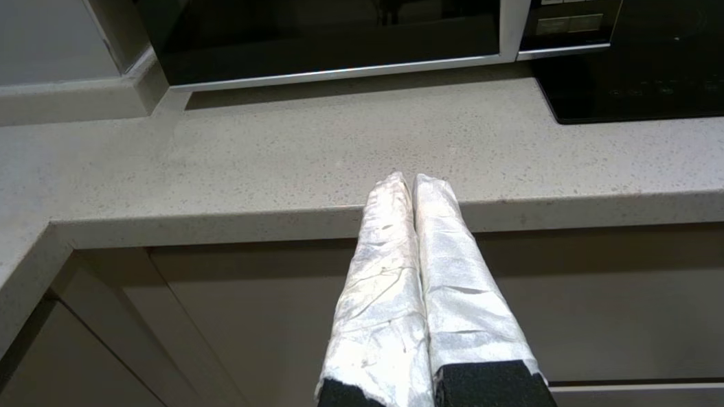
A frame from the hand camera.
What's the z-distance of pixel (x=85, y=405) from the camera? No need to be exact.
Answer:
48 cm or so.
Pixel (x=580, y=160) closer than 20 cm to the lens?
Answer:
No.
Is pixel (x=251, y=392) nearer the camera than pixel (x=324, y=55) is?
Answer:
No.
How far apart are pixel (x=324, y=55) and pixel (x=523, y=167) in real space, point to point? No need to be exact.
Answer:
I get 24 cm.
Q: distance between pixel (x=244, y=305) and pixel (x=580, y=160)? No need to be exact.
Answer:
My estimate is 38 cm.
Quick one: pixel (x=523, y=167) or pixel (x=411, y=18), which is farther out from the camera?
Answer:
It would be pixel (x=411, y=18).
How far away from the viewer does pixel (x=244, y=305) sit? No need to be exact.
Answer:
51 cm or so.
Straight-line distance, pixel (x=85, y=405) to pixel (x=251, y=392)? No need to be exact.
Answer:
That's roughly 24 cm.
